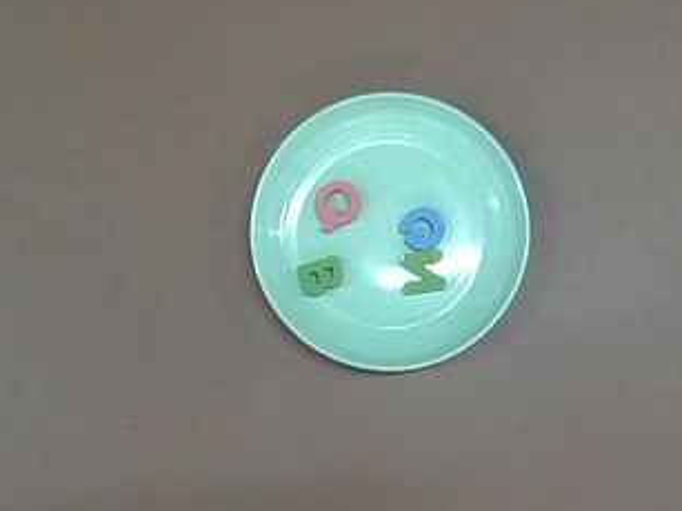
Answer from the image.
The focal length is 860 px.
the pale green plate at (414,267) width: 19.8 cm.
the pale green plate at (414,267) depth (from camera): 62.4 cm.
